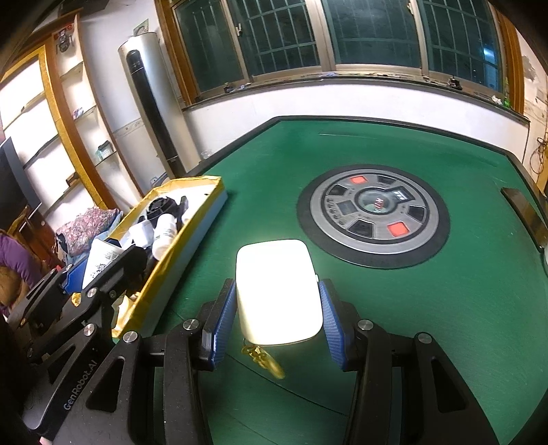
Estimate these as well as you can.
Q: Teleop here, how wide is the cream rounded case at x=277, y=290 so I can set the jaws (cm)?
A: 4.4 centimeters
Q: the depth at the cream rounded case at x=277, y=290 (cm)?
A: 10.6 centimeters
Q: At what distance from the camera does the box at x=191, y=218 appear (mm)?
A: 260 millimeters
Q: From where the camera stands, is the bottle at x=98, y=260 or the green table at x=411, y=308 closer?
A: the bottle
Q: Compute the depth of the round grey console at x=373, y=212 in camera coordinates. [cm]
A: 25.7 centimeters
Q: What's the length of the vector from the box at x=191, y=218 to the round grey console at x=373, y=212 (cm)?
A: 23.9 centimeters
